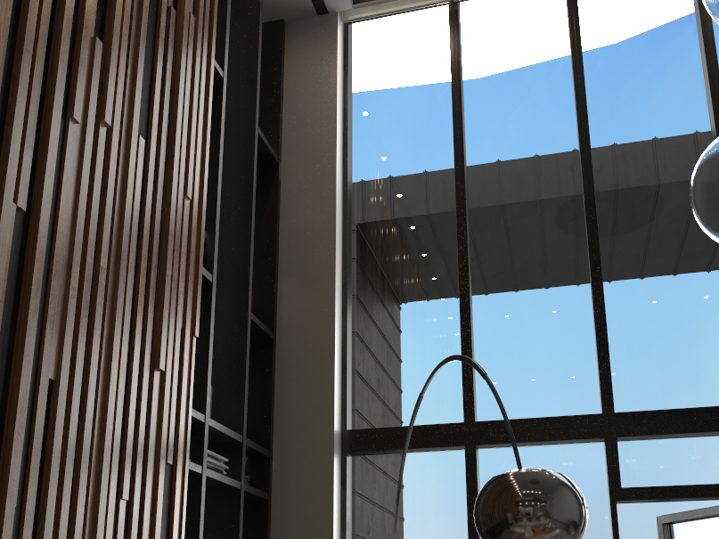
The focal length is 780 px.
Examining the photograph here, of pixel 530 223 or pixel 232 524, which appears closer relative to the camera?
pixel 232 524

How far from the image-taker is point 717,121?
17.5 ft

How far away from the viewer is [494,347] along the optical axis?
5189mm

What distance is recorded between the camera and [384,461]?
5052 millimetres

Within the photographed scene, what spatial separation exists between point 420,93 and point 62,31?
352 centimetres

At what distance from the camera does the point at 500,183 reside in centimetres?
568

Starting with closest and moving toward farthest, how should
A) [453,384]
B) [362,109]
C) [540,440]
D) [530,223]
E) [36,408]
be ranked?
[36,408], [540,440], [453,384], [530,223], [362,109]

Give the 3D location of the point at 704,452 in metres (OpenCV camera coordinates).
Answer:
(2.08, 1.09, 4.57)

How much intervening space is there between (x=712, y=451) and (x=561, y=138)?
2.39 metres

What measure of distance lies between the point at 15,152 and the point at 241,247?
2497mm

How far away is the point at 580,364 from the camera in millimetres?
4992

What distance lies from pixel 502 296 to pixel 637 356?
0.96 m

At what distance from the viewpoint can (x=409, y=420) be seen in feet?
16.8

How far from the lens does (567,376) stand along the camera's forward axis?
4.98 meters

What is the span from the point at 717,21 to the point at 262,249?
4408 millimetres

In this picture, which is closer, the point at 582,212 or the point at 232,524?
the point at 232,524

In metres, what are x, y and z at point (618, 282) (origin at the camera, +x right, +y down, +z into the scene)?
(1.70, 0.09, 5.16)

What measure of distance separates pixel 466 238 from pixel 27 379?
11.5 feet

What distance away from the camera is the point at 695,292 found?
5.00 metres

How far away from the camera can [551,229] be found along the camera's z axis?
5440 millimetres

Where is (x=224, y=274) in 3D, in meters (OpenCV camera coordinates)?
(-0.87, 0.04, 5.08)

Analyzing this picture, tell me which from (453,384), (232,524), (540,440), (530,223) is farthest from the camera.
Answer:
(530,223)

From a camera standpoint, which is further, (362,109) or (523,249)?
(362,109)
